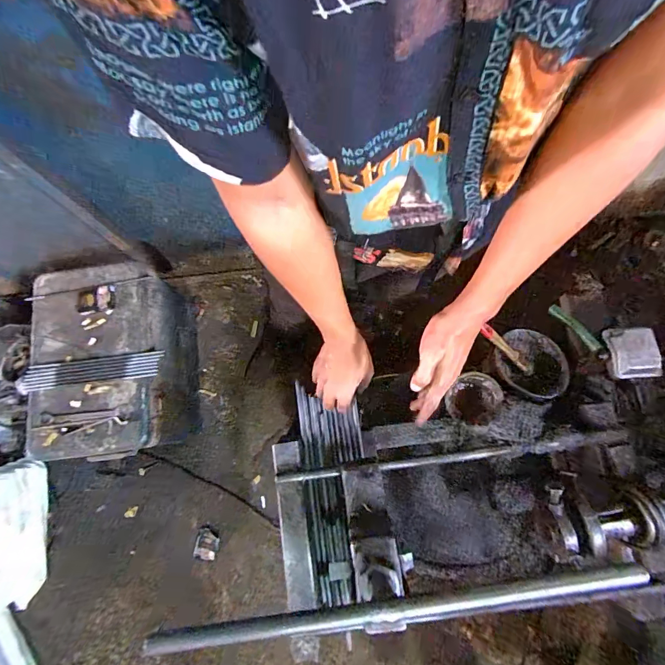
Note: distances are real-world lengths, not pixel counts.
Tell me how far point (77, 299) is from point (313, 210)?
0.91 metres

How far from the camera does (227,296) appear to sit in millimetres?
1359

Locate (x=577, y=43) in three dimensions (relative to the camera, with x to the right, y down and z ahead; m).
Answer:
(0.128, -0.151, 0.207)

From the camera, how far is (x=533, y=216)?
14.35 inches

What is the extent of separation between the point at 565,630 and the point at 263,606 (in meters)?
0.87

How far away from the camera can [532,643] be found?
1.11m

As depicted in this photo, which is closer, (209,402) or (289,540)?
(289,540)

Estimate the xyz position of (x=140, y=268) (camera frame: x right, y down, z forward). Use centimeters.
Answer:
(-51.2, -17.0, 103.5)

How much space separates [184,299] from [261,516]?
0.75 metres

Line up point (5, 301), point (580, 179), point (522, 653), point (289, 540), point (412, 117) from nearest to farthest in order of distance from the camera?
1. point (412, 117)
2. point (580, 179)
3. point (289, 540)
4. point (522, 653)
5. point (5, 301)

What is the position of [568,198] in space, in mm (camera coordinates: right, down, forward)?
(205, -116, 343)

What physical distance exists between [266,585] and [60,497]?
0.79 m

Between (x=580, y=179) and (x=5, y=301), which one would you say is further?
(x=5, y=301)

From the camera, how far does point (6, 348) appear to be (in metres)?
1.21

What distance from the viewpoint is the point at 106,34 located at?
0.677 feet

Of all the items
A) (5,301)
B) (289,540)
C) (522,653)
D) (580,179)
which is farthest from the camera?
(5,301)

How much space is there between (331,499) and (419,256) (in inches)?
15.92

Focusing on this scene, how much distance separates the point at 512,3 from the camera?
0.20 m

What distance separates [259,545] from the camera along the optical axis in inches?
48.11

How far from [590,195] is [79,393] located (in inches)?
43.51

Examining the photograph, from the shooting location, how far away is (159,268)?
3.883 feet

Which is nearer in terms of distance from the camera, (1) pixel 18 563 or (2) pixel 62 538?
(1) pixel 18 563

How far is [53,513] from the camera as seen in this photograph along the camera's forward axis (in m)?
1.31
